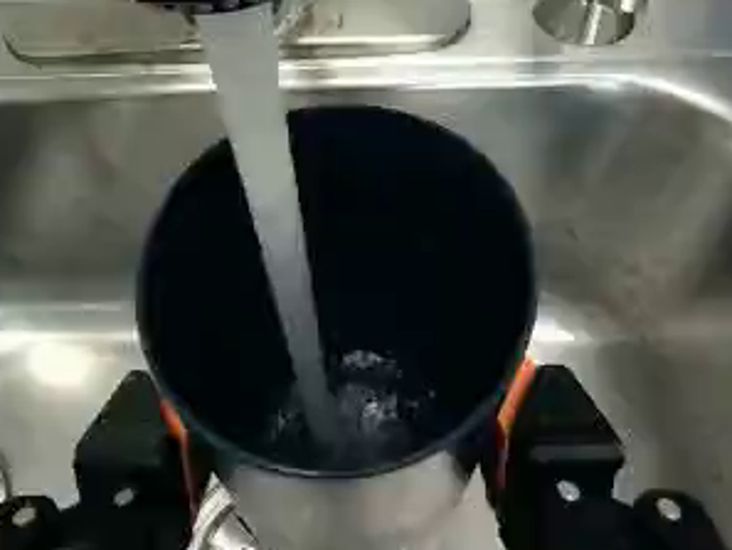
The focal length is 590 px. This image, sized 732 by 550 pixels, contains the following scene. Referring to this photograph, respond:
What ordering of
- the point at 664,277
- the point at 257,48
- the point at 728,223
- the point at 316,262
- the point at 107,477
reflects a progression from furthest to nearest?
the point at 664,277
the point at 728,223
the point at 316,262
the point at 107,477
the point at 257,48

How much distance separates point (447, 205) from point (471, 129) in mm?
162

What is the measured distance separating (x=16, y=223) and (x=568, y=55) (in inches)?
12.98

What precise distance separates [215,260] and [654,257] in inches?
9.77

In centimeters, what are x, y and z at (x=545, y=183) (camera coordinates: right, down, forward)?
(9.6, -5.0, 31.3)

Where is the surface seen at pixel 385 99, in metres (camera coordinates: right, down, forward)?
(0.009, -0.087, 0.284)

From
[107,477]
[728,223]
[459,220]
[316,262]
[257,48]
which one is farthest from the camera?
[728,223]

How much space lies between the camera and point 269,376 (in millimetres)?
189

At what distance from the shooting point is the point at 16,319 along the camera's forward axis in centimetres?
40.1

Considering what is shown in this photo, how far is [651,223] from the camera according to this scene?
0.985ft

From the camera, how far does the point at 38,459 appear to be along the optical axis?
38.0 cm

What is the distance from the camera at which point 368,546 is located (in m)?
0.13

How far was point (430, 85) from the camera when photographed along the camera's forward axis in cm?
27.9

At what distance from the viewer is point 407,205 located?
0.15 m

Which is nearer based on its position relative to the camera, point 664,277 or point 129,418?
point 129,418

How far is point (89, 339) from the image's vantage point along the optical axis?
1.334 feet

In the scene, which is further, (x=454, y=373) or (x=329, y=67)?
(x=329, y=67)

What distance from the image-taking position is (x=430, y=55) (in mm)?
286

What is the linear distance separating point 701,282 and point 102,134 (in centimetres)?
31.1

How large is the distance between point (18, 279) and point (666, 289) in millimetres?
401

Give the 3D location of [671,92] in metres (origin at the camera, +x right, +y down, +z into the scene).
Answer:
(0.141, -0.085, 0.269)

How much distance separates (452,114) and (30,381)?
334mm

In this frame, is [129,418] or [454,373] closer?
[129,418]
